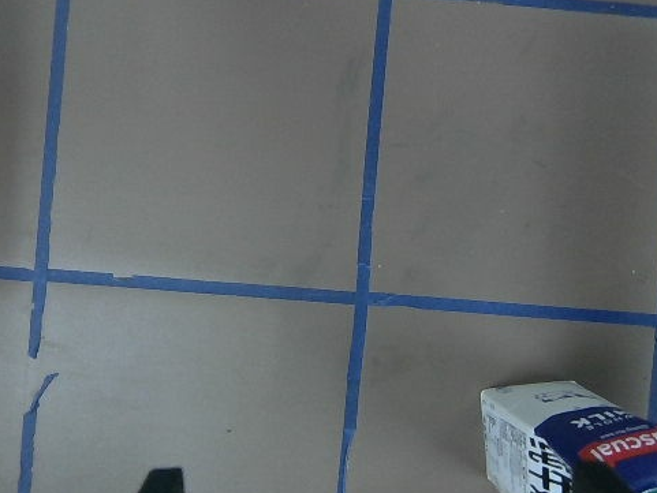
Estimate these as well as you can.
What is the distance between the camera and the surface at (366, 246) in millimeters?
about 488 millimeters

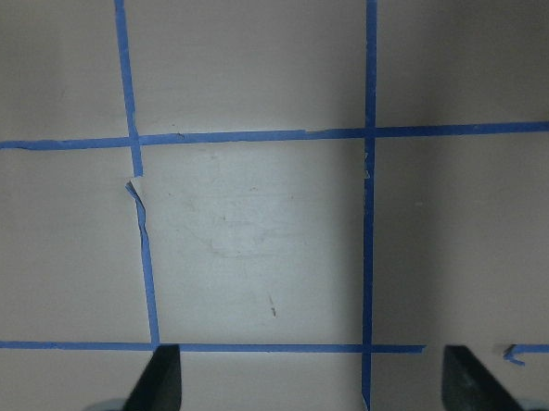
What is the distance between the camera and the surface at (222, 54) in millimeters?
about 416 millimeters

